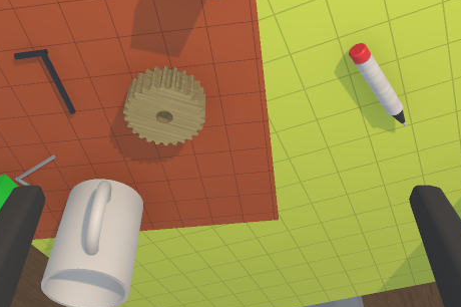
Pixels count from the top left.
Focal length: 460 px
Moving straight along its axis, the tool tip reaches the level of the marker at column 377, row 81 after 17.5cm.
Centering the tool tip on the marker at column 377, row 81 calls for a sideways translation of 10.2cm right.
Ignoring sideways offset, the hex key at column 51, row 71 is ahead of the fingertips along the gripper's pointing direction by 18.3cm.
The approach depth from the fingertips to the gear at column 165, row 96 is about 16.6cm.
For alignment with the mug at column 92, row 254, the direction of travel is left.
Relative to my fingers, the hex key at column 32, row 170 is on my left.
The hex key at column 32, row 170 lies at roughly 38.3cm from the camera.
